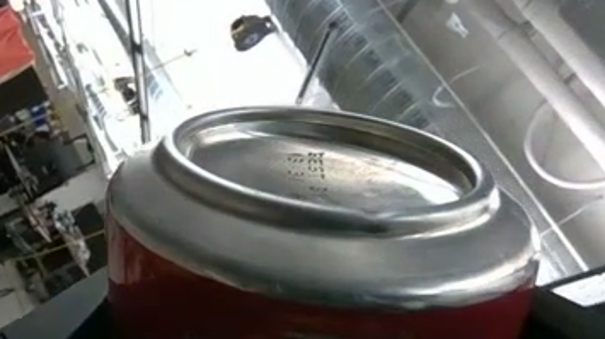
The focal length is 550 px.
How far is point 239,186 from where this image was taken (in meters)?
0.071

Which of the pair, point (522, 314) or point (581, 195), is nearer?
point (522, 314)

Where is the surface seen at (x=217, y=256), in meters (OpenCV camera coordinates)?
(-0.010, 0.010, 0.064)

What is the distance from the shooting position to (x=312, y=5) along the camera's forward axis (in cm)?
278.5

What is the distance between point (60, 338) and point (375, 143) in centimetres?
5.9

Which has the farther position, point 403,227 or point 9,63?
point 9,63

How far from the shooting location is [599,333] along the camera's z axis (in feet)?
0.252

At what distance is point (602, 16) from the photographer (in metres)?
1.447

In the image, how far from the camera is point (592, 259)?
7.876ft

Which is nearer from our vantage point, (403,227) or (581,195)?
(403,227)

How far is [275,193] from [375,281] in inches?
0.78

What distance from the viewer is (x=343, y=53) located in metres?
2.708

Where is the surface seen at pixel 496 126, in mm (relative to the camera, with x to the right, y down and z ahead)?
(841, -183, 2522)

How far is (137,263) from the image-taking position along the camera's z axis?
0.224 ft

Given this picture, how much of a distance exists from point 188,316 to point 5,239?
19.484 feet

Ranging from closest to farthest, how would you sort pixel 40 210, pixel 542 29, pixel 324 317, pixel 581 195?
pixel 324 317 → pixel 542 29 → pixel 581 195 → pixel 40 210

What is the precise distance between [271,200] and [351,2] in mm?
2707

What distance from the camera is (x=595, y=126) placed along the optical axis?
6.856 feet

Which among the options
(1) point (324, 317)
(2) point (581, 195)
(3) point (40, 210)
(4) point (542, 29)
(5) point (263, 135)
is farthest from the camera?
(3) point (40, 210)

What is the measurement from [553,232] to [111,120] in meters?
4.221

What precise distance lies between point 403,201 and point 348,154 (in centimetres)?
1.8

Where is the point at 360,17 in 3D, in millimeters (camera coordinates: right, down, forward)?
(259, -697, 2620)

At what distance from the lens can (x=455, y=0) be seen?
2.262 meters
